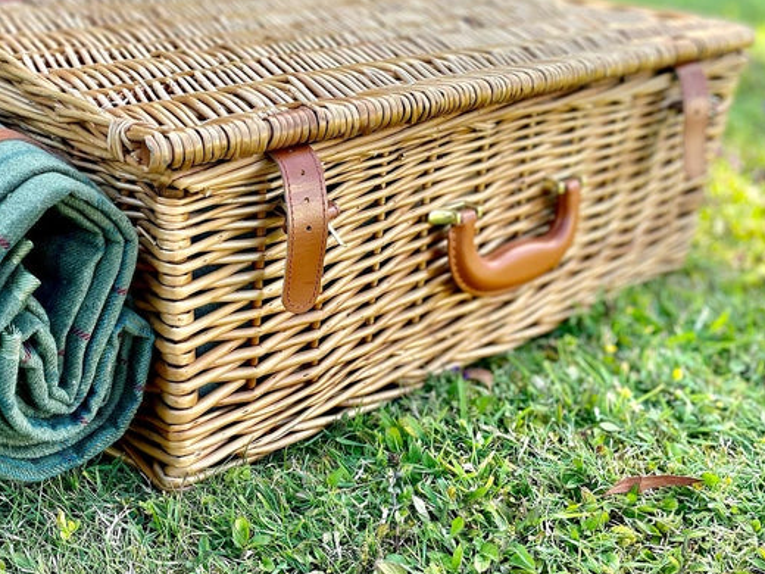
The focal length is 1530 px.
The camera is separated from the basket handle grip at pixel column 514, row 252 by 94.2 centimetres.
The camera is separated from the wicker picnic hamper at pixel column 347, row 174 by 83.9 centimetres.
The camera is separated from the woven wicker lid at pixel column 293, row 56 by 89.4 centimetres.
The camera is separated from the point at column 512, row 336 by 98.5 centimetres.
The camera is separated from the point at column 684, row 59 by 100.4 centimetres.
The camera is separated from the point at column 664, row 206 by 108.1 centimetres.
